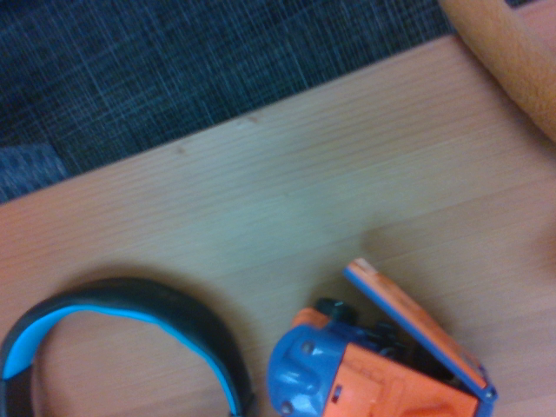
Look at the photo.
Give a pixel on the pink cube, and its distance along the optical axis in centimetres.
I don't see any pink cube in this image.

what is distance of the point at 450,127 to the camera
It's roughly 20.3 centimetres from the lens.

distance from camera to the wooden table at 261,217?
22.3 centimetres or so.

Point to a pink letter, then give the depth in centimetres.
I'd need a view that shows the pink letter, and this one doesn't.

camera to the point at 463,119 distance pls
It's about 20.1 centimetres away.

